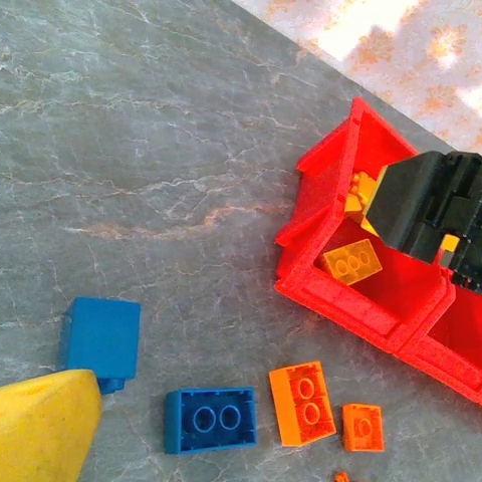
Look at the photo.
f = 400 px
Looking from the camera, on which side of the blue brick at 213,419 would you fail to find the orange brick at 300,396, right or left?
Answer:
left
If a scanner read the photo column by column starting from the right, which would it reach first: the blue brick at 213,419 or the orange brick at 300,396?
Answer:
the orange brick
